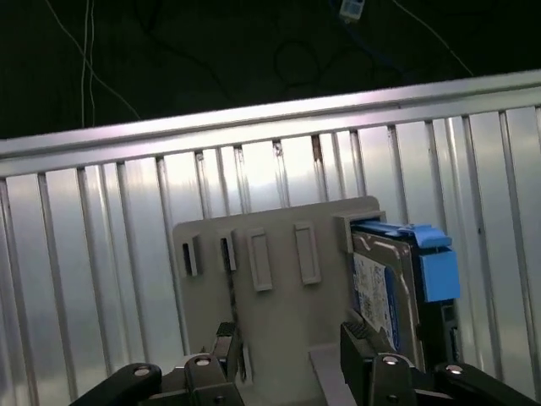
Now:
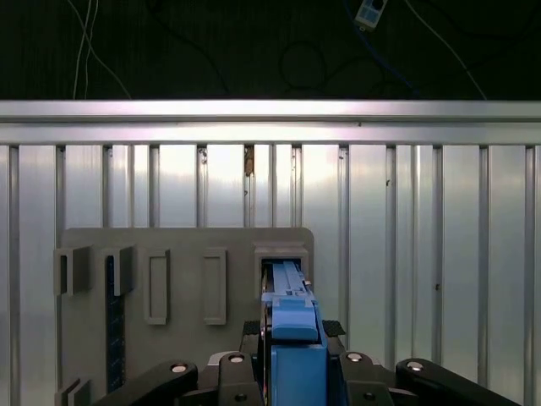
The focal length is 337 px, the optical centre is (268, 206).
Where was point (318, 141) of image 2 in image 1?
[370, 125]
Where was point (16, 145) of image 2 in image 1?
[122, 161]
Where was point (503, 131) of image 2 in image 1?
[515, 97]
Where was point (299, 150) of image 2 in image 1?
[354, 134]
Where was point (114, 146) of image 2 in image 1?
[204, 151]
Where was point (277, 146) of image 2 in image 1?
[338, 133]
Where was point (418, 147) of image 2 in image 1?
[449, 119]
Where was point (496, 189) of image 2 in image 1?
[516, 144]
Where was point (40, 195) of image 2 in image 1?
[147, 200]
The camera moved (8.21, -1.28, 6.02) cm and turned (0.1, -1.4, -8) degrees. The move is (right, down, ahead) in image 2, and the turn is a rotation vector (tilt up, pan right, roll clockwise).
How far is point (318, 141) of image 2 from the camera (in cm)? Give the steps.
Match in image 1: (370, 125)
Lens distortion: small
Corrected for the turn = (370, 125) rotated by (-0.1, 1.4, 8) degrees = (389, 141)
Shift in x = 389 - 318 = 71 px
Pixels from centre = 389 - 268 = 121 px
Depth = (focal length * move right - pixels from centre * move ahead) / shift = (337 * 8.21 - 121 * 6.02) / 71 = (2766.77 - 728.42) / 71 = 2038.35 / 71 = 28.7 cm
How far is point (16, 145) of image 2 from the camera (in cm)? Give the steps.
Match in image 1: (122, 161)
Lens distortion: small
Corrected for the turn = (122, 161) rotated by (-0.1, 1.4, 8) degrees = (139, 143)
Shift in x = 139 - 16 = 123 px
Pixels from centre = 139 - 268 = -129 px
Depth = (focal length * move right - pixels from centre * move ahead) / shift = (337 * 8.21 - (-129) * 6.02) / 123 = (2766.77 - (-776.58)) / 123 = 3543.35 / 123 = 28.8 cm
